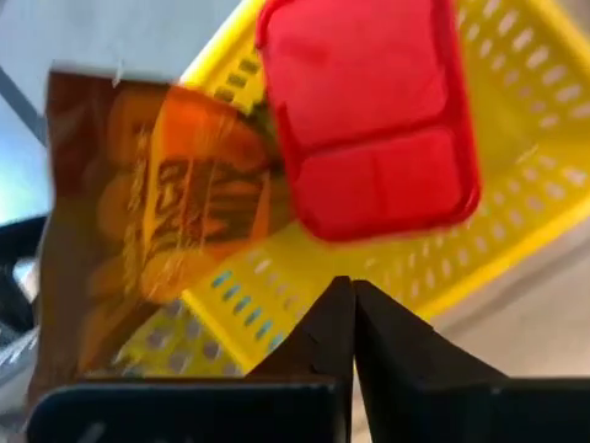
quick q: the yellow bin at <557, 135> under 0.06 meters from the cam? No
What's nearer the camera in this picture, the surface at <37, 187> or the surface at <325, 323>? The surface at <325, 323>
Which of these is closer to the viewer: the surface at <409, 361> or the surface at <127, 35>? The surface at <409, 361>
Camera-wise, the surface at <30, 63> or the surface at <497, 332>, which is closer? The surface at <497, 332>
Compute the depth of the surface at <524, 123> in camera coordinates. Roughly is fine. Around 0.15 meters
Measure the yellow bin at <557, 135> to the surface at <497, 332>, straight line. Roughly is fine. Around 0.09 meters
